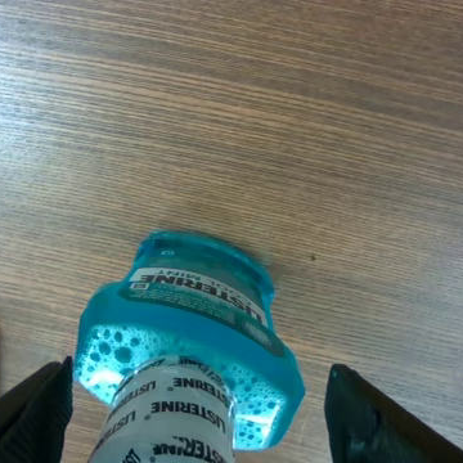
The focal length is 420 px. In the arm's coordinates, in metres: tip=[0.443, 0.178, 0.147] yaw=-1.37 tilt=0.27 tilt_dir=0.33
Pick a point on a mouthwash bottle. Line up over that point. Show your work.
Mouthwash bottle: pixel (184, 360)
Where the gripper would land: (200, 336)
Gap right in the image ~ -0.004 m
Gap up in the image ~ -0.004 m
Image right, in the arm's axes = (cos(yaw), sin(yaw)) = (cos(-1.37), sin(-1.37)) = (0.199, -0.980)
Image up, in the arm's axes = (-sin(yaw), cos(yaw)) = (0.980, 0.199)
Move = gap right * image right + gap up * image up = -0.004 * (0.199, -0.980) + (-0.004) * (0.980, 0.199) = (-0.005, 0.003) m
Goal = tip + move = (0.443, 0.178) + (-0.005, 0.003) = (0.438, 0.181) m
Distance to move = sqrt((-0.005)**2 + 0.003**2) = 0.006 m
Lined up to begin with (within 0.02 m)? 0.006 < 0.02, so yes
